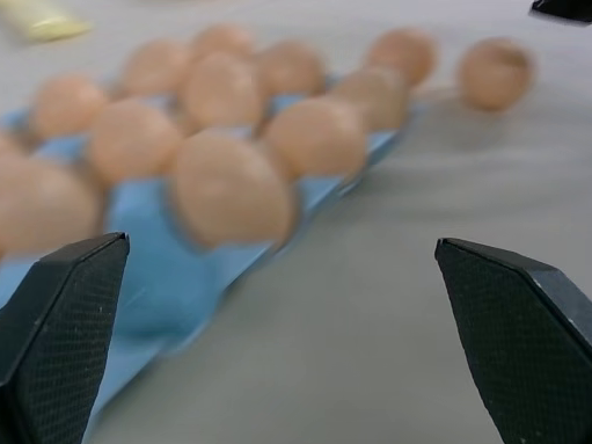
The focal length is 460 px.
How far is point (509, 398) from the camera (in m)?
0.075
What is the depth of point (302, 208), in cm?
16.7
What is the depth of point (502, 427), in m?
0.076
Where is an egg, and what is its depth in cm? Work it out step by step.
Position in the image: (497, 68)
Endpoints: (496, 38), (496, 110)
Size in the image = 110 - 38 = 72 px
Actual size ≈ 4.1 cm
Distance from the camera = focal length × actual size / size in the image = 460 × 4.1 / 72 = 26.2 cm
